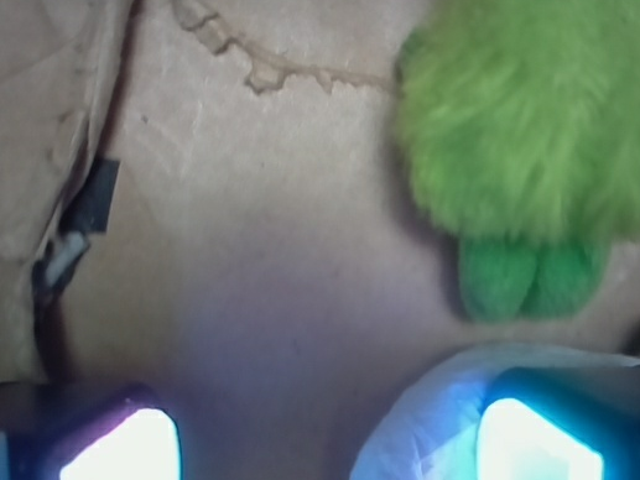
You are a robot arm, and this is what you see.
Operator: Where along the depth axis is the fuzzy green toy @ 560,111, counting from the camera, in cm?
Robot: 5.2
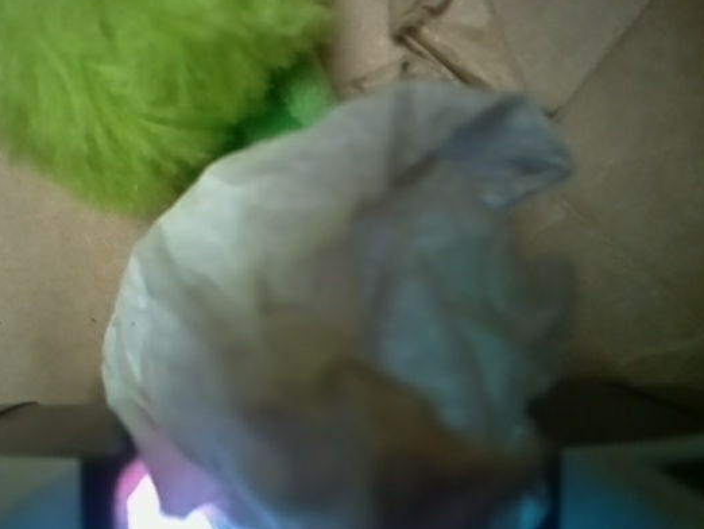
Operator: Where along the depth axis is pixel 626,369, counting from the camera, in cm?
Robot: 6.7
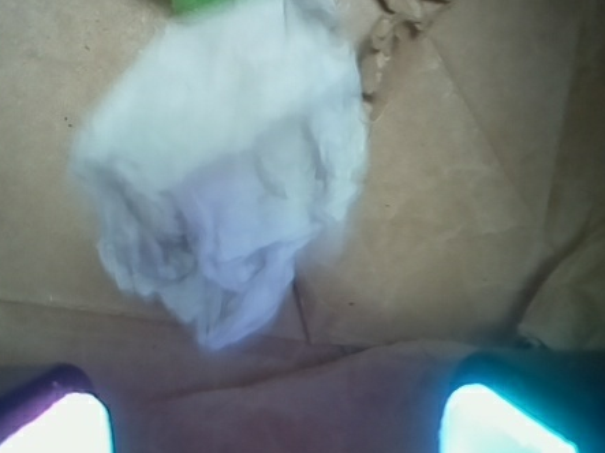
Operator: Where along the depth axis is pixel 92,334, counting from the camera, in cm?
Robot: 9.8
